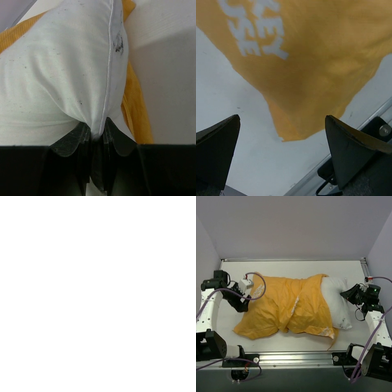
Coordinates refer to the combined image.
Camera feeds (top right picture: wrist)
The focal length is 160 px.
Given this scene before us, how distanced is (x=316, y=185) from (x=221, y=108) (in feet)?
0.985

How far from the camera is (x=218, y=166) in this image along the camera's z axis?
10.2 cm

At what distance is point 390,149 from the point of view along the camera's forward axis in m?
0.076

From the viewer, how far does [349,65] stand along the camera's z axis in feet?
0.928

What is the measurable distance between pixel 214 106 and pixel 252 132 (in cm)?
9.1

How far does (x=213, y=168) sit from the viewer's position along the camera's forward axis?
3.77 inches

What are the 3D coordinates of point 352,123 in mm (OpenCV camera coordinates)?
(126, 56, 353)

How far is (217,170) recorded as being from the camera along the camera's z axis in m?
0.101

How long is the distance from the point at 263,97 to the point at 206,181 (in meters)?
0.224

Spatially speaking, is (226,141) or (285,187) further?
(285,187)

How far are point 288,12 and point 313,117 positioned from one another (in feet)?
0.628

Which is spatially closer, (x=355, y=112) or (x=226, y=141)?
(x=226, y=141)

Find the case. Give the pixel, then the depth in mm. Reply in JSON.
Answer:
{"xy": [321, 61], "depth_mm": 280}

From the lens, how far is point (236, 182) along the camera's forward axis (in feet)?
1.218

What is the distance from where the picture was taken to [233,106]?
0.303 meters

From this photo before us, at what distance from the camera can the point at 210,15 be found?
0.805 ft

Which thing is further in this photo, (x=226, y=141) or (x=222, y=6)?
(x=222, y=6)

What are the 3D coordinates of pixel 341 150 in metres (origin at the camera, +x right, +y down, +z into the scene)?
(0.031, 0.035, 0.107)
